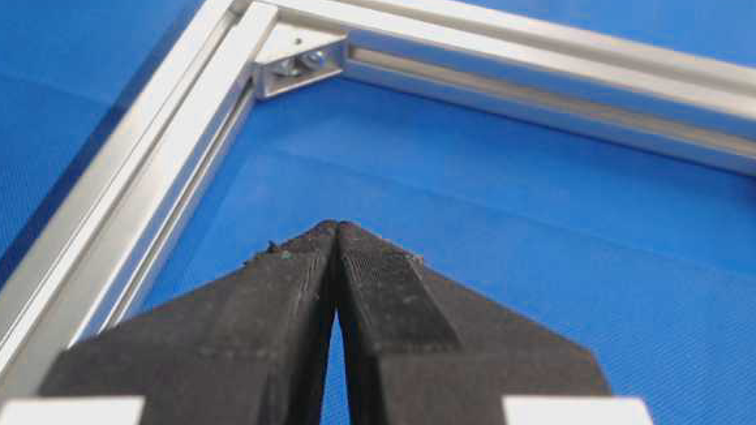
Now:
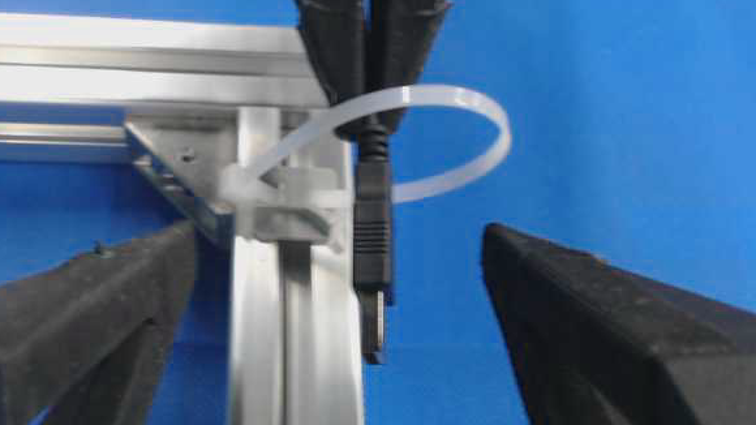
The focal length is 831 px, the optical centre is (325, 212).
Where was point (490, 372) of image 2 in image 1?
out of view
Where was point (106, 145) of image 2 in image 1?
[753, 156]
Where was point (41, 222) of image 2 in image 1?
[699, 198]
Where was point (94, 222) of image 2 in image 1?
[736, 207]
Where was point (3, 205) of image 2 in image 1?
[670, 182]
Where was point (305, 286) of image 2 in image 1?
out of view
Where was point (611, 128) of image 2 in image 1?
out of view
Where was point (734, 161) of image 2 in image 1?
out of view
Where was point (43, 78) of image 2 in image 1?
[734, 99]
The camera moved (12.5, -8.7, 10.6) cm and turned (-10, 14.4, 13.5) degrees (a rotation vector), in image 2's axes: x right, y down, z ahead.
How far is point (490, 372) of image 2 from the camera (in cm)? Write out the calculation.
Match in image 1: out of view, so can't triangulate
Estimated depth ≈ 21.5 cm
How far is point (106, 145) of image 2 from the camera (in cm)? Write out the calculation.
Match in image 1: (753, 156)
Lens distortion: small
Corrected for the turn = (753, 156) rotated by (10, -14.4, -13.5) degrees = (487, -52)
Shift in x = 487 − 106 = 381 px
Pixels from centre = 487 − 325 = 162 px
Depth = (focal length × move right − pixels from centre × move ahead) ÷ shift = (831 × 12.5 − 162 × 10.6) ÷ 381 = (10387.5 − 1717.2) ÷ 381 = 8670.3 ÷ 381 = 22.8 cm
